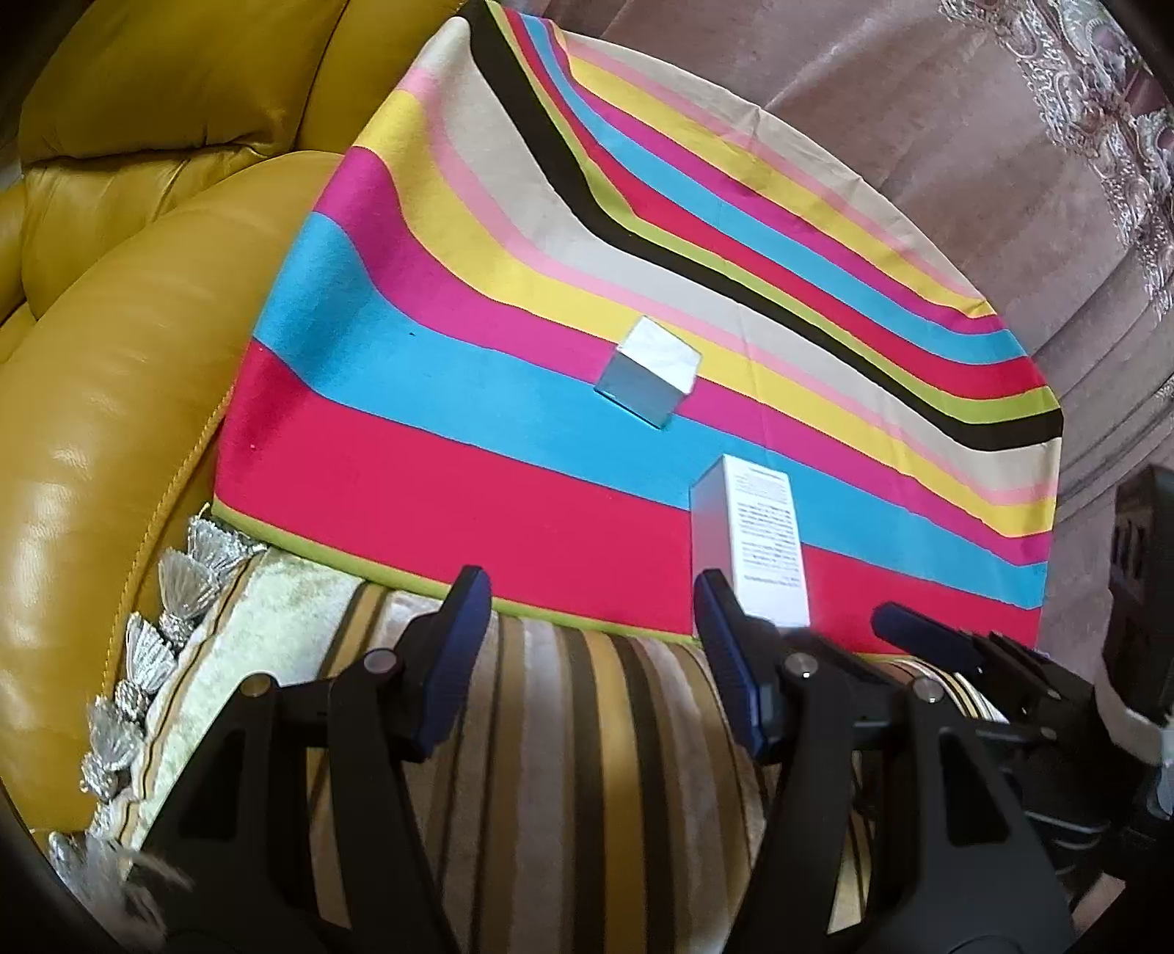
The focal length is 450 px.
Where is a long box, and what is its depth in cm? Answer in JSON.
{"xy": [756, 544], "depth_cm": 18.8}
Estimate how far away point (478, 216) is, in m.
0.255
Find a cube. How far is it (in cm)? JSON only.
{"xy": [650, 371], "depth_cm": 22.8}
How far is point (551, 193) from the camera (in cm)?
30.4
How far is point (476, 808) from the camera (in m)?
0.086
